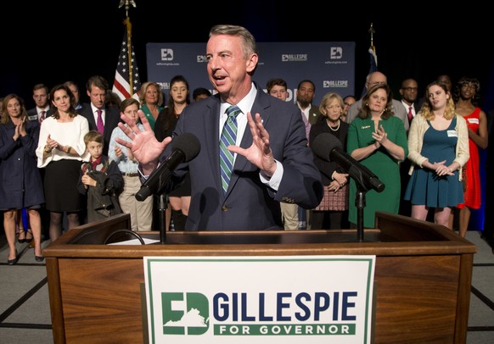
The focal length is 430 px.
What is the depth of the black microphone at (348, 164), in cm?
136.1
